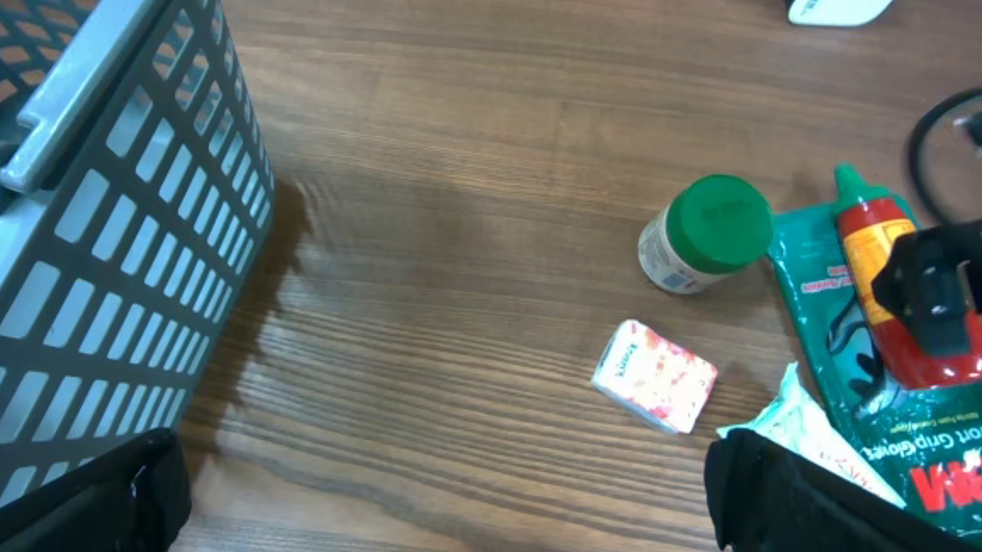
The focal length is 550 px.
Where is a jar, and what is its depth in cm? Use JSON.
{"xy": [704, 236], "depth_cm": 36.9}
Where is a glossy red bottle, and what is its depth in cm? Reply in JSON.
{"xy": [874, 221], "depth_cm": 39.9}
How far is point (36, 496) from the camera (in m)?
0.07
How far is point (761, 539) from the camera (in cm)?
8.5
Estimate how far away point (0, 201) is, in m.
0.16
